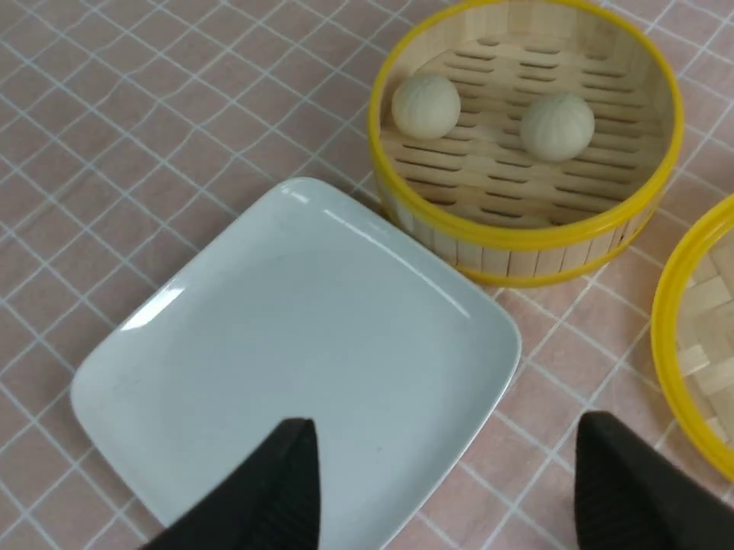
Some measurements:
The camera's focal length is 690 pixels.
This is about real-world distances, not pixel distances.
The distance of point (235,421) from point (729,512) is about 16.7 in.
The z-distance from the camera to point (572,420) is 17.5 in.
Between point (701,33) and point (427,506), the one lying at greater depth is point (701,33).
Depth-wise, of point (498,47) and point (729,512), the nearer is point (729,512).
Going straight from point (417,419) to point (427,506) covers 2.2 in.
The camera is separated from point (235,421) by 18.7 in.
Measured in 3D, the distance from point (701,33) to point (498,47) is 7.4 in.
